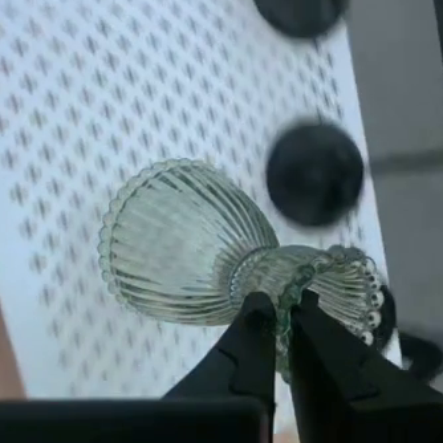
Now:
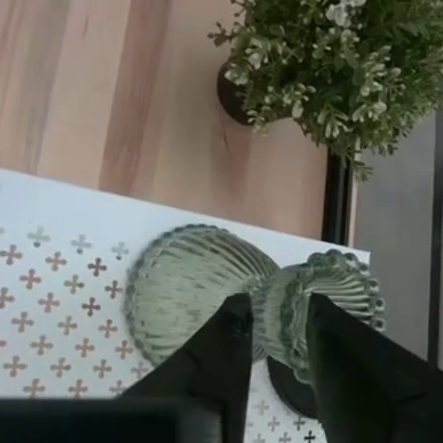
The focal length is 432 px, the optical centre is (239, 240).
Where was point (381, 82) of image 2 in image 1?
out of view
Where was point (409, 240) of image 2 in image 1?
[410, 22]
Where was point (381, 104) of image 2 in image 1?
out of view
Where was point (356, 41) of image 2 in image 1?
out of view
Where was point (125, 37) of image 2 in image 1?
out of view
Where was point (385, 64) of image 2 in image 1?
out of view
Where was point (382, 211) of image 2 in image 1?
out of view
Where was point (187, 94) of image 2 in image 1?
out of view
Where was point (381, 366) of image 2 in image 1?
on the gripper
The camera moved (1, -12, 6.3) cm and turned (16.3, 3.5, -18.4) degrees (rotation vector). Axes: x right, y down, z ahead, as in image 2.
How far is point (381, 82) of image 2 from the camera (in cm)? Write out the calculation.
In image 1: out of view, so can't triangulate
Depth ≈ 24.6 cm
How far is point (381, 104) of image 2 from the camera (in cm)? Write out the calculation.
In image 1: out of view, so can't triangulate
Depth ≈ 24.3 cm
